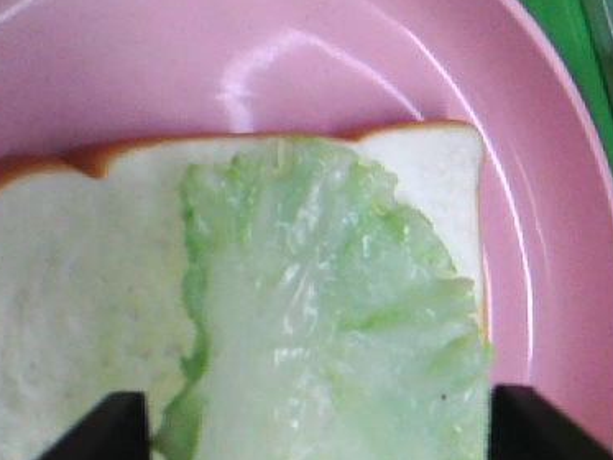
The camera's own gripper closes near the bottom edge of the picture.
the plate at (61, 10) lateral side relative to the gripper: left
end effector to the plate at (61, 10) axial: 7.3 cm
